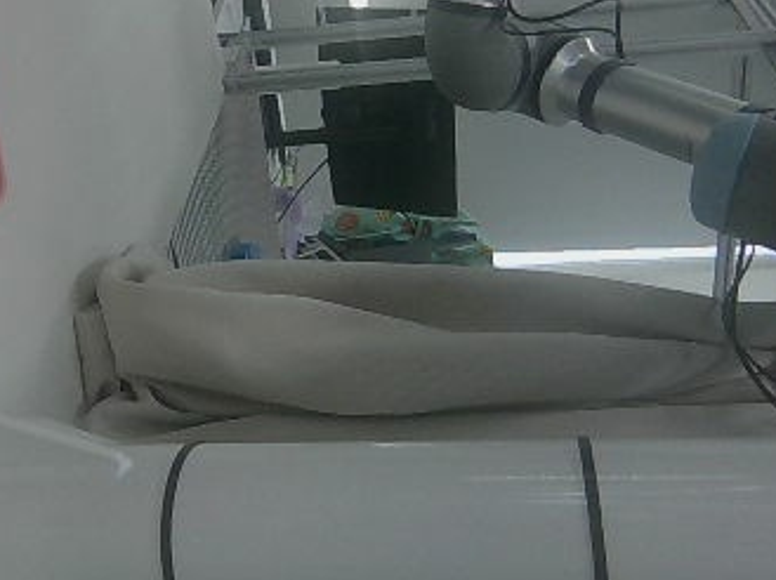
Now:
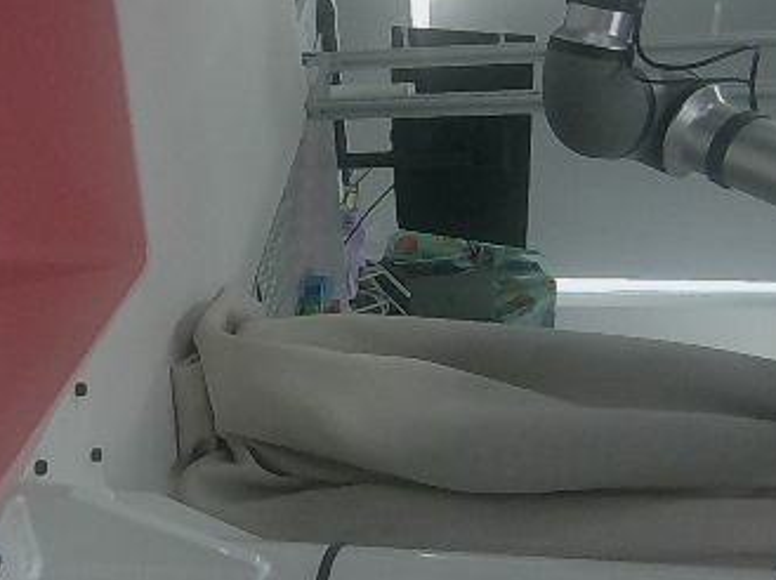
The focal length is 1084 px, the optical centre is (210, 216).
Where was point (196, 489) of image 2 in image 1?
[100, 425]
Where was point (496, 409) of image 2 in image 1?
[373, 338]
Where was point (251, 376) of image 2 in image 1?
[146, 318]
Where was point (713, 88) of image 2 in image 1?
[584, 40]
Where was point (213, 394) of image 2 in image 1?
[113, 339]
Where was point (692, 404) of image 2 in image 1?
[555, 326]
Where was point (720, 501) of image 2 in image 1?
[581, 412]
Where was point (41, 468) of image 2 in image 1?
out of view
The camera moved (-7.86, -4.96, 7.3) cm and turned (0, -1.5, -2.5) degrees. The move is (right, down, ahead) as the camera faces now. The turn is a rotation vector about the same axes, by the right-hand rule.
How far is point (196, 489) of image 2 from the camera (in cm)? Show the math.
Match in image 1: (100, 425)
Lens distortion: small
Corrected for the turn = (100, 425) rotated by (0, 1.5, 2.5) degrees = (120, 420)
Parallax in x = 120 − 196 = -76 px
Pixels from centre = 120 − 210 = -90 px
Depth = (focal length × move right − pixels from centre × move ahead) ÷ parallax = (1084 × (-7.86) − (-90) × 7.3) ÷ (-76) = (-8520.24 − (-657)) ÷ (-76) = -7863.24 ÷ (-76) = 103.5 cm
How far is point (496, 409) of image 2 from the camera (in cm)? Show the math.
Match in image 1: (373, 338)
Lens distortion: small
Corrected for the turn = (373, 338) rotated by (0, 1.5, 2.5) degrees = (397, 346)
Parallax in x = 397 − 496 = -99 px
Pixels from centre = 397 − 210 = 187 px
Depth = (focal length × move right − pixels from centre × move ahead) ÷ parallax = (1084 × (-7.86) − 187 × 7.3) ÷ (-99) = (-8520.24 − 1365.1) ÷ (-99) = -9885.34 ÷ (-99) = 99.9 cm
